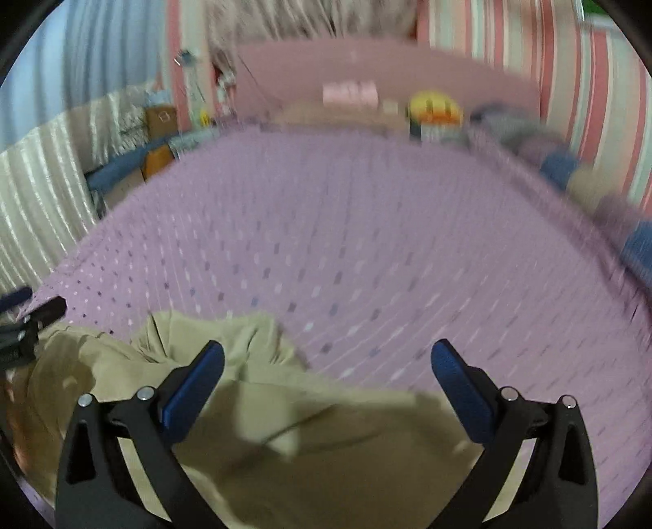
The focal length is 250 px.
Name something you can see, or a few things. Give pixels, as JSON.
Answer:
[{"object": "garment", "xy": [310, 444]}]

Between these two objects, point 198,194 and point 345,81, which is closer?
point 198,194

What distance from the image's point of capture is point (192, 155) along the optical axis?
82.2 cm

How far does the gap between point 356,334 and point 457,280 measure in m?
0.184

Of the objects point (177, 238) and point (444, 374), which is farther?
point (177, 238)

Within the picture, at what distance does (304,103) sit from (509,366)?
1.467 metres

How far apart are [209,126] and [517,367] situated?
1968 mm

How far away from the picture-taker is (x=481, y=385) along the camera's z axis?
2.85 inches

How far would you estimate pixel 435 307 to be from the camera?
310mm

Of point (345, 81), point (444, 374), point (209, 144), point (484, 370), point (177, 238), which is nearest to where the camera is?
point (444, 374)

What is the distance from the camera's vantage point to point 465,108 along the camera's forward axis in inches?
42.41

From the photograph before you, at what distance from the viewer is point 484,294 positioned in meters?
0.325

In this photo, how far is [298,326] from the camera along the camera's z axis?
0.945 ft

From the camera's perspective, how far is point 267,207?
48.8cm

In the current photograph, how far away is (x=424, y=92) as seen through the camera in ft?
3.554

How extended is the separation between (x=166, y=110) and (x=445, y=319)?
6.918ft

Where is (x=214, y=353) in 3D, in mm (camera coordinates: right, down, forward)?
(-51, 39, 102)

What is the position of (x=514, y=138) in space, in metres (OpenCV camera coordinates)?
(0.828, -0.576, 0.779)
